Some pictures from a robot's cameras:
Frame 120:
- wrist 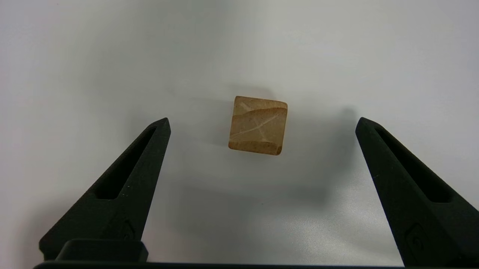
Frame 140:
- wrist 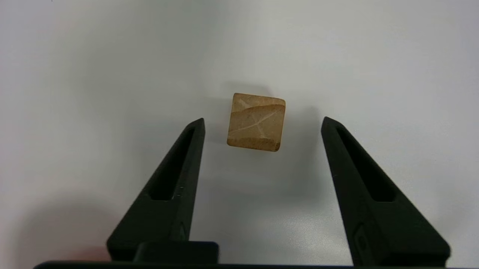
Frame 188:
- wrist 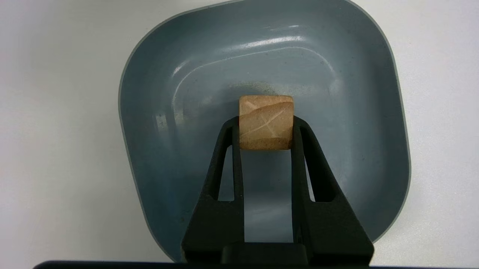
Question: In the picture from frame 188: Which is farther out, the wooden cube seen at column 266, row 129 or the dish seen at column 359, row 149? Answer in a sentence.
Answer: The dish, it's more distant.

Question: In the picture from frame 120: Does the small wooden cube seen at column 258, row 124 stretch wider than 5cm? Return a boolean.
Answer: false

